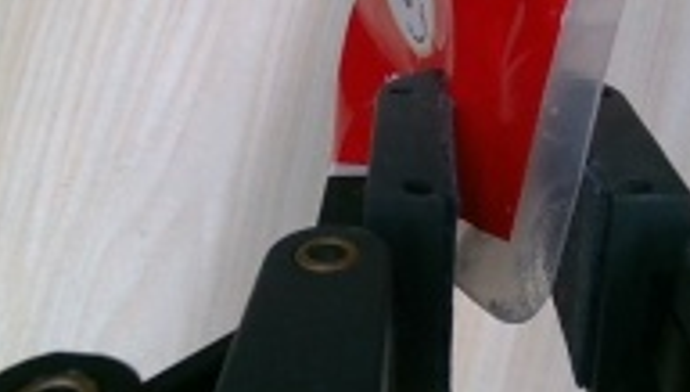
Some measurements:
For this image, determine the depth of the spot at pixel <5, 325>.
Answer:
~31.4 cm
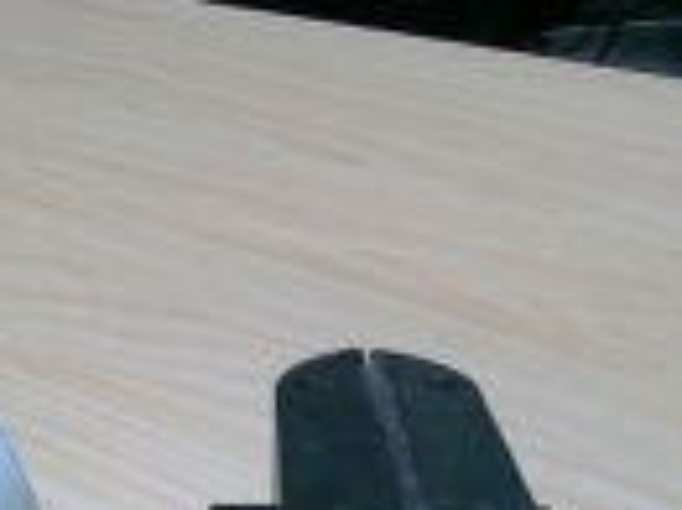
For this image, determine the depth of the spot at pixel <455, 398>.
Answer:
~10.5 cm
